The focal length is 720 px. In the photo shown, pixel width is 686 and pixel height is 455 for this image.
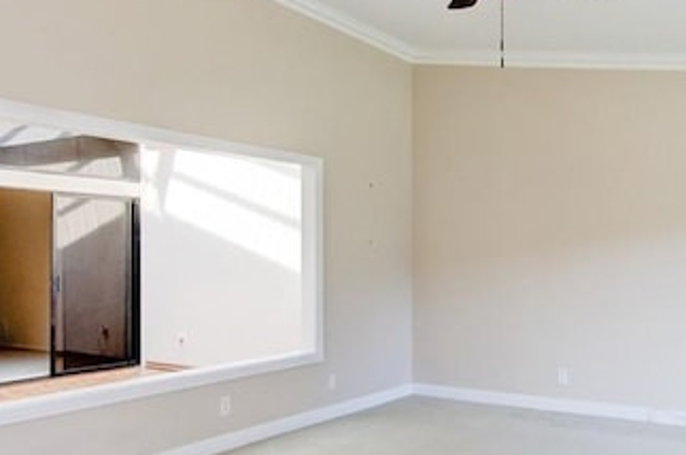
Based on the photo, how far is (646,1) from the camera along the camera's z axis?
170 inches

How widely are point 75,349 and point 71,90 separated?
5.33 metres

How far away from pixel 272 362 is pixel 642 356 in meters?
2.88

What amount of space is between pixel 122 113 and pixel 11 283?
6728mm

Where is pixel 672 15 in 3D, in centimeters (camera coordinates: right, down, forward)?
(216, -139, 451)

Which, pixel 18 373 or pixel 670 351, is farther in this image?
pixel 18 373

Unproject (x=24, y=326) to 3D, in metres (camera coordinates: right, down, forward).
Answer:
(-4.04, 1.30, 9.98)

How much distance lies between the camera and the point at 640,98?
5535mm

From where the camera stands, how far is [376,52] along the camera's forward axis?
20.2ft

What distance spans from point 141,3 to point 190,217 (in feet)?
14.5

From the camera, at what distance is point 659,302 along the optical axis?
17.6ft

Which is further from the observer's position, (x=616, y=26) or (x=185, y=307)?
(x=185, y=307)

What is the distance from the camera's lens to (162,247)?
8.73m

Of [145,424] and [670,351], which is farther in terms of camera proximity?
[670,351]

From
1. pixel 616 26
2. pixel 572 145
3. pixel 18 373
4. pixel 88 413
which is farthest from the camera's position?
pixel 18 373

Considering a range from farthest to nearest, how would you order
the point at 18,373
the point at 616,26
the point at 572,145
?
the point at 18,373 → the point at 572,145 → the point at 616,26

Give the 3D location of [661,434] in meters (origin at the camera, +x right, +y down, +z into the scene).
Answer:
(2.34, 1.53, 4.93)

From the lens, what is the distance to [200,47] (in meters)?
4.69

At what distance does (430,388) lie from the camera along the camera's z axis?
6405mm

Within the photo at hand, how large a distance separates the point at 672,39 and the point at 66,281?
22.4 ft

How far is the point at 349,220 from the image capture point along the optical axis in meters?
5.86

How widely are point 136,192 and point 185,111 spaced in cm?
446

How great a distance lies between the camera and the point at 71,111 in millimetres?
4013
